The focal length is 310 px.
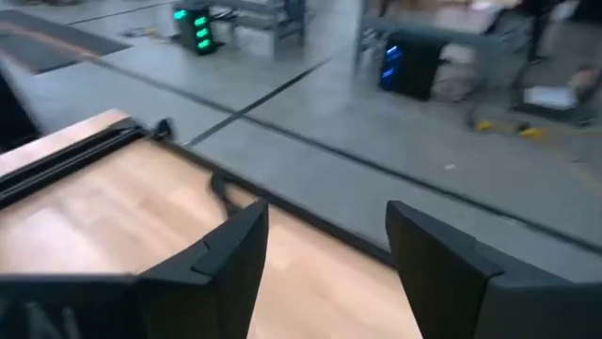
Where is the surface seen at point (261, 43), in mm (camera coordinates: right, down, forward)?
(-565, -1752, 4204)

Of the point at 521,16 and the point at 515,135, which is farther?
the point at 521,16

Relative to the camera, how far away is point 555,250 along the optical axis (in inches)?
66.01

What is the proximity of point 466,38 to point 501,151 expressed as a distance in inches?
48.24

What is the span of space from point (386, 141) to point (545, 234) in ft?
3.855

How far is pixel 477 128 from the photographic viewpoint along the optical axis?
2.657 meters

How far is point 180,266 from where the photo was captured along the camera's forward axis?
62 mm

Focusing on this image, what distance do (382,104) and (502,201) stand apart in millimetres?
1385

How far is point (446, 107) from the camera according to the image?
2945 mm

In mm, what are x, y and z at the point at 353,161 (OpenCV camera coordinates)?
(375, -65, 2224)

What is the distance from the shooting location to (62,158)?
664 millimetres

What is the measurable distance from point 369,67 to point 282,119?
5.258 feet

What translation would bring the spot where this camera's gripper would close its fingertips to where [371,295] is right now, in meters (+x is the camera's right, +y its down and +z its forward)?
(0.091, 0.164, 0.335)

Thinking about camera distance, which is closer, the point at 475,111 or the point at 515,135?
the point at 515,135

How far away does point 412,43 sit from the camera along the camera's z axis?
2.863 meters

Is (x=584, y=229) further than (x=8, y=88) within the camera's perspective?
No

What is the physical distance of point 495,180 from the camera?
2117 mm

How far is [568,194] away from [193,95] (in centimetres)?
312.5

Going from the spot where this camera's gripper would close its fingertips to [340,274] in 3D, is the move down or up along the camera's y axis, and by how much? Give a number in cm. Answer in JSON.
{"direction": "down", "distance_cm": 14.2}

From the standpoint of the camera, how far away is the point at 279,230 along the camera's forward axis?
0.532 m

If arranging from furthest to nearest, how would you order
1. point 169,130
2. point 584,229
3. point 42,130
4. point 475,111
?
point 475,111 → point 42,130 → point 584,229 → point 169,130

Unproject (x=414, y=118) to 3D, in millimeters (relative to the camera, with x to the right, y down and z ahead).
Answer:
(1021, -474, 2757)

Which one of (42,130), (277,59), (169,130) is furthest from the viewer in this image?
(277,59)

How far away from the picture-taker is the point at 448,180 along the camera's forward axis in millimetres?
2098

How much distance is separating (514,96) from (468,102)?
472mm

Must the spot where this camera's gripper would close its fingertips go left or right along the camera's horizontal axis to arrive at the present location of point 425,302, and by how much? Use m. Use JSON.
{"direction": "right", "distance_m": 0.023}

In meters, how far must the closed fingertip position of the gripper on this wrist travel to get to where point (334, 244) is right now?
0.418
